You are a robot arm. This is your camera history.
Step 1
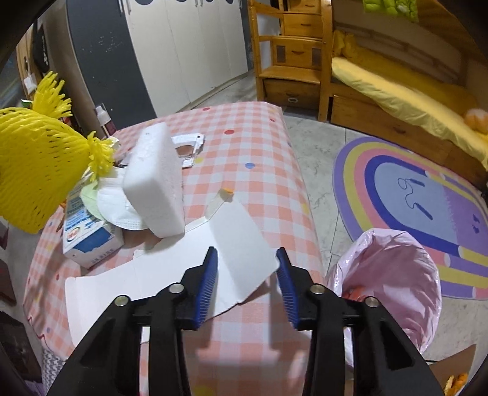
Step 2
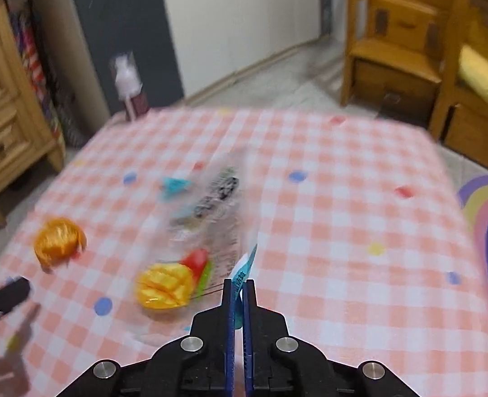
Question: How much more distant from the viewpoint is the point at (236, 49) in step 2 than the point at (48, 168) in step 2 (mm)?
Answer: 269

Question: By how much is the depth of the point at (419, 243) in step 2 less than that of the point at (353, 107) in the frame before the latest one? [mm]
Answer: 700

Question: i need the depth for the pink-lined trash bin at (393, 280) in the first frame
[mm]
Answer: 324

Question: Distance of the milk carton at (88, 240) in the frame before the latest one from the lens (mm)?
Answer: 129

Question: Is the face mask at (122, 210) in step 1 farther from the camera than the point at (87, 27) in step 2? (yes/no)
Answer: No

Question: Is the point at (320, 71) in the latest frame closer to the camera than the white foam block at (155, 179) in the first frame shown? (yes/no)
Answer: No

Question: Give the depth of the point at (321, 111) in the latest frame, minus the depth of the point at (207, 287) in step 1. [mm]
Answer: 1108

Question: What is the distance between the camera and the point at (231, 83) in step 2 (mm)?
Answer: 1468

